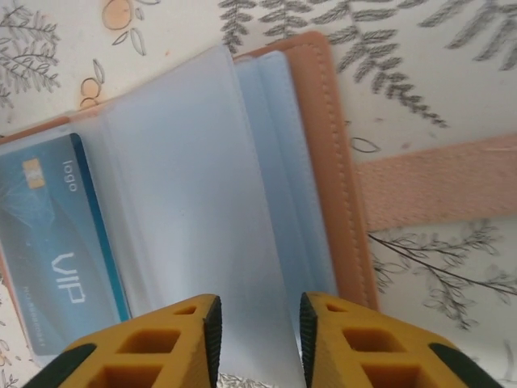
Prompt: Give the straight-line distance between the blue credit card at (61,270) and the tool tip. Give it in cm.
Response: 9.0 centimeters

